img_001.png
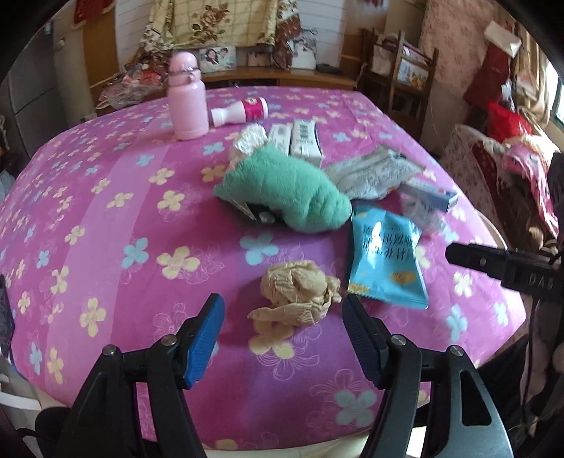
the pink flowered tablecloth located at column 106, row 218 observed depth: 22.0 centimeters
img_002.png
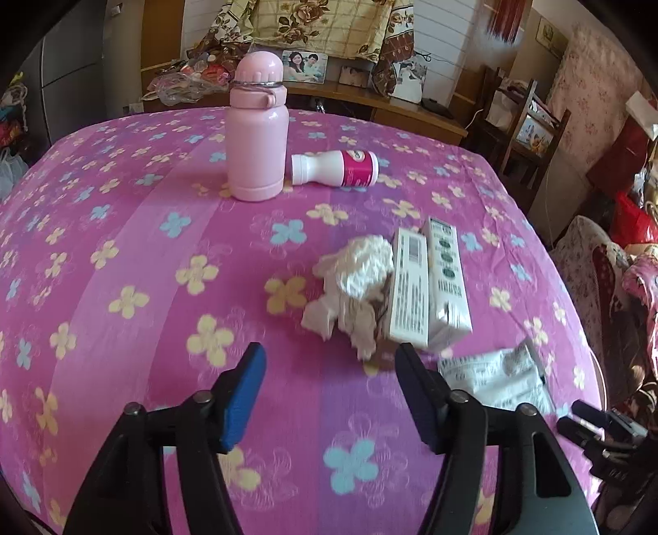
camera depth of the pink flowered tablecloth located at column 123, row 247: 20.3 centimeters
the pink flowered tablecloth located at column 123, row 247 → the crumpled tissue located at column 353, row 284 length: 24.2 centimeters
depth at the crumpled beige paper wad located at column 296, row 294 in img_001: 14.4 centimeters
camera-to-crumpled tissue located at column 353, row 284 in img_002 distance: 15.9 centimeters
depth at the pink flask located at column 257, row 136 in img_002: 20.9 centimeters
